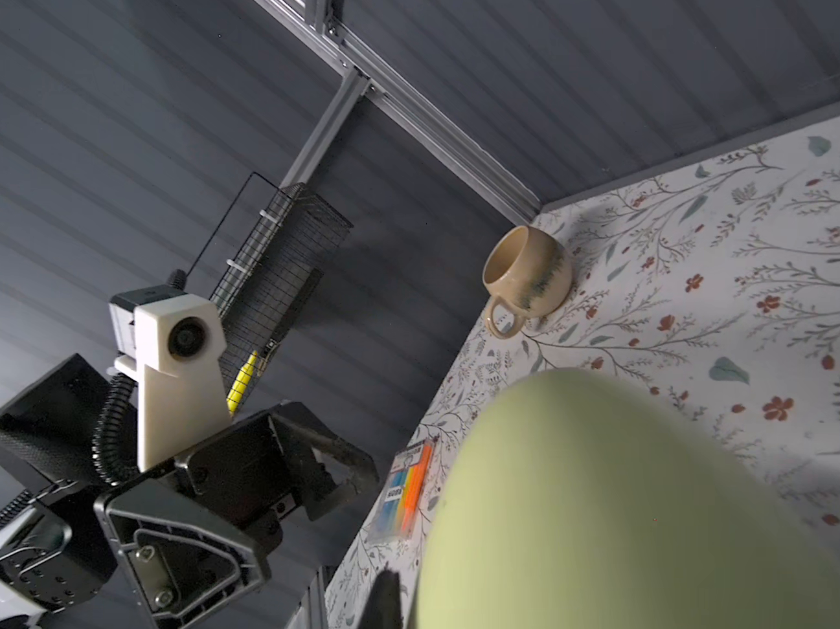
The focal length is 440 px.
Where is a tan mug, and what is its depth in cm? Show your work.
Pixel: (529, 275)
Edges: (491, 295), (564, 250)
Span in the image = sqrt((564 - 491)**2 + (295 - 250)**2) = 86 px
Real span ~ 10.0 cm
Distance from the camera = focal length * real span / span in the image = 440 * 10.0 / 86 = 51.2 cm
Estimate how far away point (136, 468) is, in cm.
24.1
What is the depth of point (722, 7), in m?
0.37
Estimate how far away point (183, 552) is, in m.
0.20
